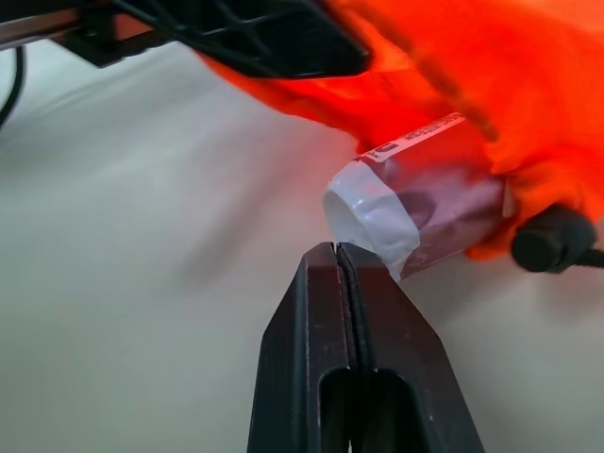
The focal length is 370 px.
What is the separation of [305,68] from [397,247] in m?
0.051

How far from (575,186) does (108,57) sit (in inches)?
5.41

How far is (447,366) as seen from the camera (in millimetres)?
61

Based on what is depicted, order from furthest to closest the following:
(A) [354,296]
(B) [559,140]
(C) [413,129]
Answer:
1. (C) [413,129]
2. (B) [559,140]
3. (A) [354,296]

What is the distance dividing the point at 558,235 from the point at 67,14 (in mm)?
139

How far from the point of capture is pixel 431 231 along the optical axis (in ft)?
0.325

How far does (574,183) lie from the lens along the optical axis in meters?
0.094

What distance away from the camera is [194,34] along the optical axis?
94mm

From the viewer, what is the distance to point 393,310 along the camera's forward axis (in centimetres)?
6.7

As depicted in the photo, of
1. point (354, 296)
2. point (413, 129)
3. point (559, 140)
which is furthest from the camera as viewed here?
point (413, 129)

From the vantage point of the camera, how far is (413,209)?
98mm

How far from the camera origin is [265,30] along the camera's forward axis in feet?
0.290

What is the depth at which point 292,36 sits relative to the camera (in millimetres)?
88

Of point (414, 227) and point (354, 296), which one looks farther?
point (414, 227)

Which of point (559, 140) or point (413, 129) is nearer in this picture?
point (559, 140)

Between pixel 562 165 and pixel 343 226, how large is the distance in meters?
0.058

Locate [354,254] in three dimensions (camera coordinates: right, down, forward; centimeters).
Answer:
(1.2, 0.6, 8.2)

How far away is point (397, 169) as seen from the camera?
0.337 ft

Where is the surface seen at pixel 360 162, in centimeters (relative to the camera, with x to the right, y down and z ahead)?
(1.8, -1.8, 10.7)

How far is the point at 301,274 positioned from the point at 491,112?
6.4 cm

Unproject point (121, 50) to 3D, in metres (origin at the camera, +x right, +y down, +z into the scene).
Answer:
(-0.054, -0.054, 0.114)

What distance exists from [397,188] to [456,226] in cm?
1.9
